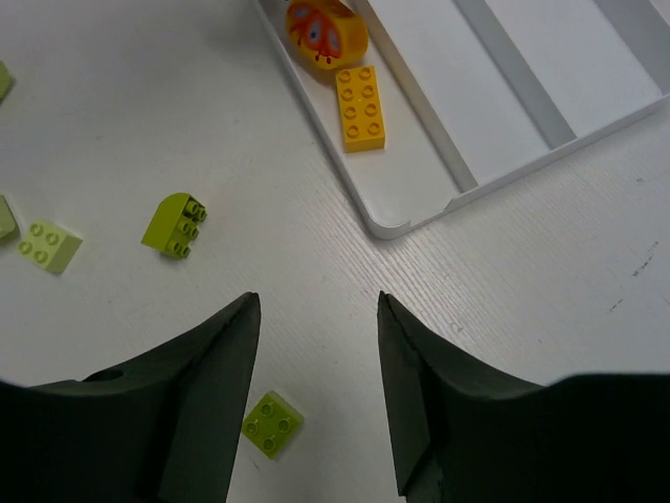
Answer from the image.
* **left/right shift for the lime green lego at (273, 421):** Left by 1.4 inches.
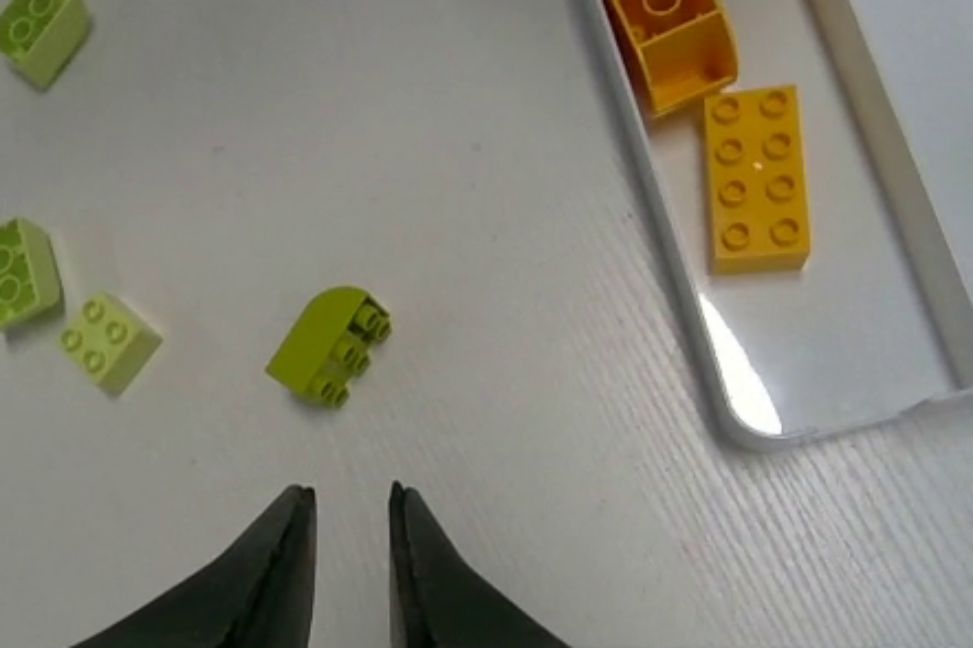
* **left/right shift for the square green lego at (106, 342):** Left by 4.6 inches.
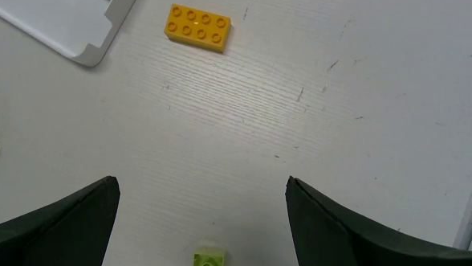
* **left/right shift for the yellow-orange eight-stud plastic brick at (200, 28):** Left by 0.4 inches.
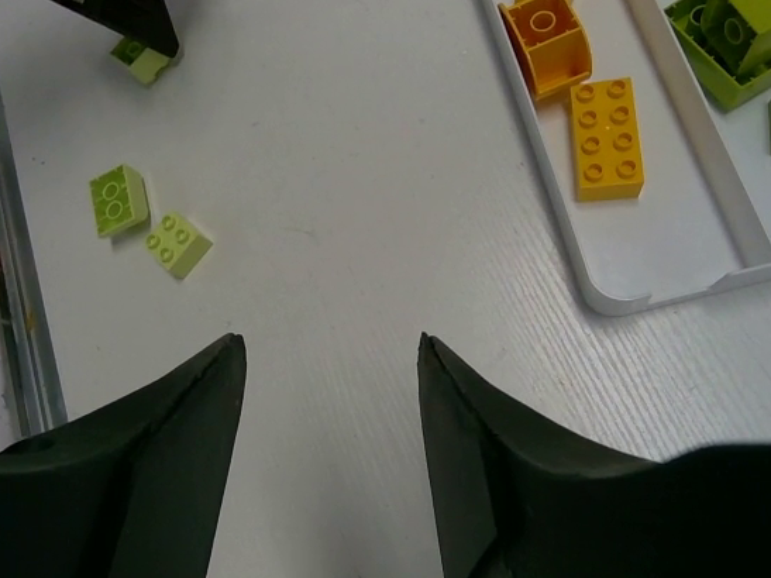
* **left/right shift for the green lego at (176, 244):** Left by 4.4 inches.
